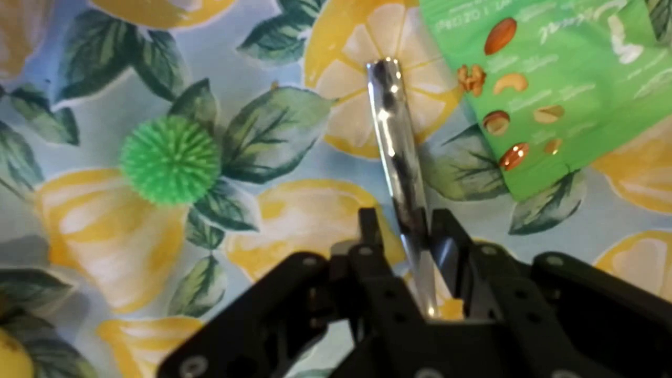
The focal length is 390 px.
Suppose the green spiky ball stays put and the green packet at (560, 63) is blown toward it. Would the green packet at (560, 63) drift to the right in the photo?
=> no
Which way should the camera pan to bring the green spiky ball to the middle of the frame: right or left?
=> left
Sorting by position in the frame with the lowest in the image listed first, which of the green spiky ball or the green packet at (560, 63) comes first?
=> the green spiky ball
